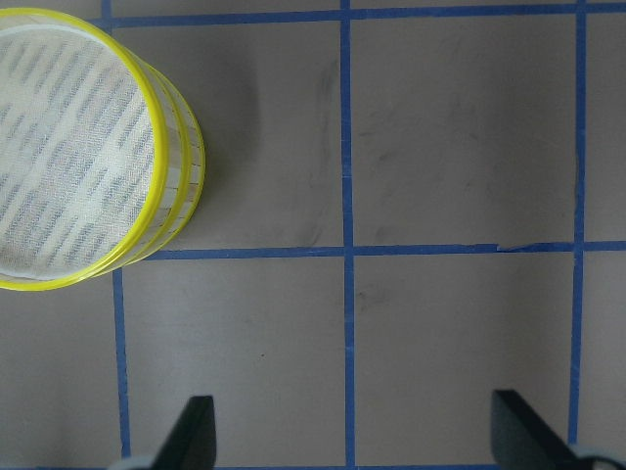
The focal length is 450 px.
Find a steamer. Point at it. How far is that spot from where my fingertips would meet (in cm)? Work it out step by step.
Where the fingertips would meet: at (349, 402), depth ≈ 16.0 cm
Steamer: at (185, 166), depth ≈ 39.8 cm
Ahead = object depth - fingertip depth = 39.8 - 16.0 = 23.8 cm
Right of the fingertips ≈ -12.8 cm
Down from the fingertips ≈ -11.7 cm
Straight-line distance = sqrt(ahead^2 + right^2 + down^2) = sqrt(23.8^2 + (-12.8)^2 + (-11.7)^2) = 29.4 cm
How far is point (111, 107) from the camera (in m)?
0.375
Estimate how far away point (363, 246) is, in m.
0.466
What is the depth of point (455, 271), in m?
0.466
